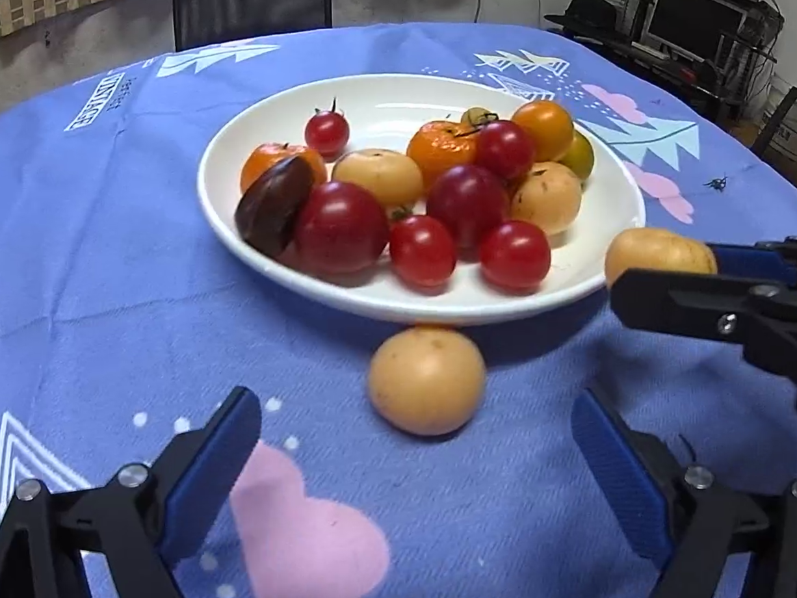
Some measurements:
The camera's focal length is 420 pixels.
Question: How far off is the loose tan fruit at (427, 381) from the black chair at (252, 0)?
Answer: Looks like 112.8cm.

Question: How much jaw opening does the loose tan fruit at (427, 381) require?
Answer: Maybe 4.0cm.

Question: In terms of distance to the camera, which is greater: the black chair at (252, 0) or the white plate at (252, 250)?
Answer: The black chair sits farther back.

Question: Is it the loose tan fruit at (427, 381) or the blue patterned tablecloth at (74, 263) that's closer to the camera?
Answer: Should be the loose tan fruit.

